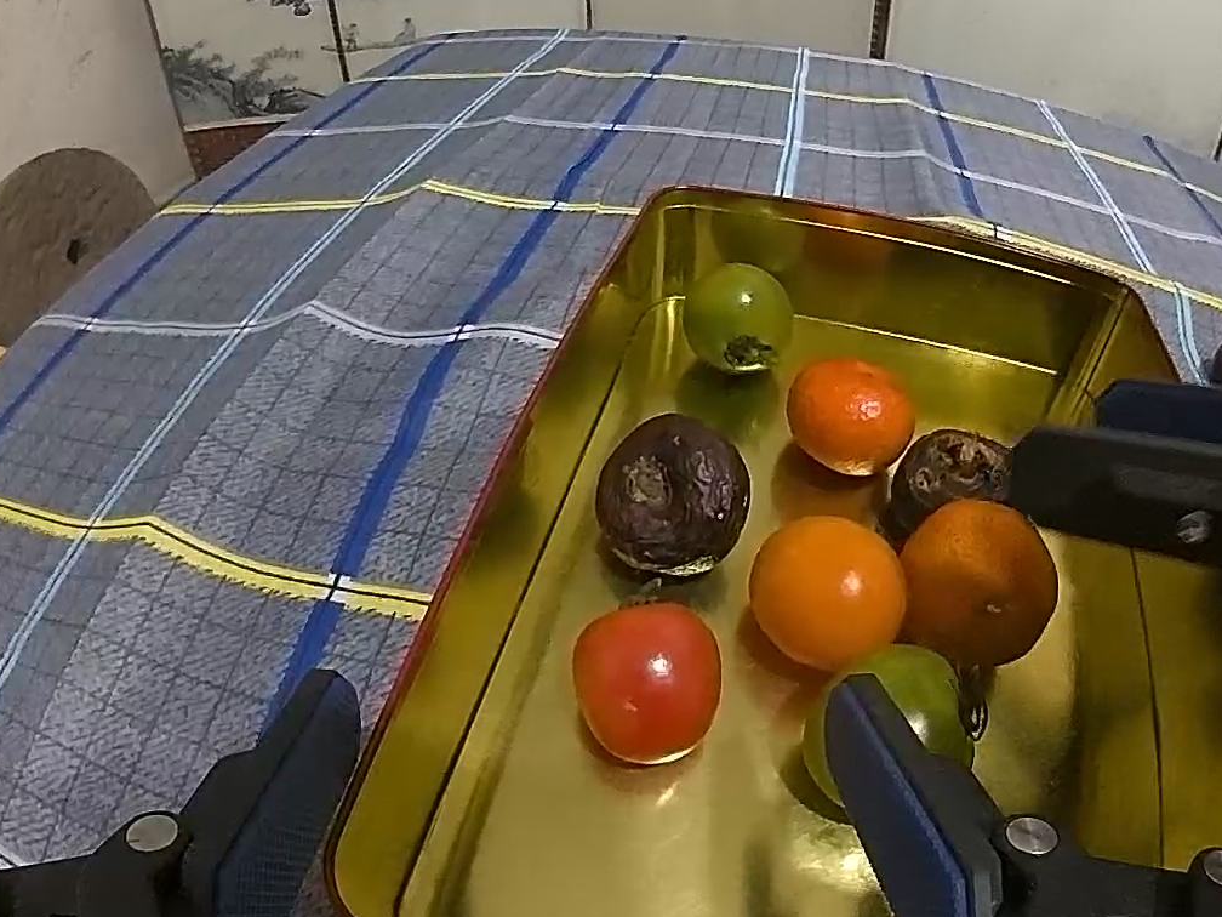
### Seen by the camera, which item is not farther right, the round stone disc or the red tomato near [646, 679]?
[A] the red tomato
[B] the round stone disc
[B]

### Scanning the image column by column from right to left, which do you reach first, the large orange near [978, 580] or the round stone disc?
[A] the large orange
[B] the round stone disc
[A]

### The large orange near [978, 580] gets reached by a sideways scan starting at the image centre if the scan goes which way, left or right?
[A] left
[B] right
[B]

